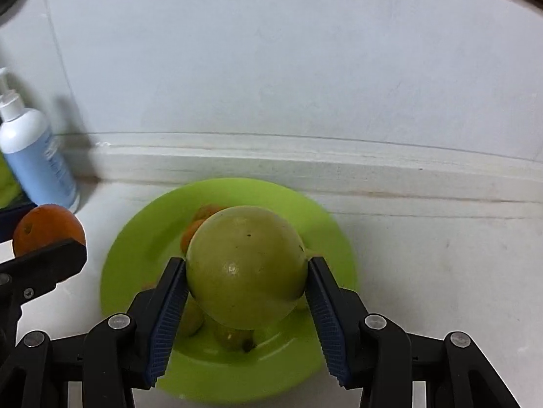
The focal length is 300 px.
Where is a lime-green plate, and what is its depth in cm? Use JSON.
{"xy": [205, 372], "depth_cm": 18.6}
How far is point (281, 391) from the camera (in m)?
0.169
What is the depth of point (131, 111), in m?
0.305
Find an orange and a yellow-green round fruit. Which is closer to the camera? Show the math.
Orange: at (47, 224), depth ≈ 12.1 cm
Yellow-green round fruit: at (246, 257), depth ≈ 9.8 cm
Depths: 9.8 < 12.1
Closer to the camera: yellow-green round fruit
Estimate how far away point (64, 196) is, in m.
0.295
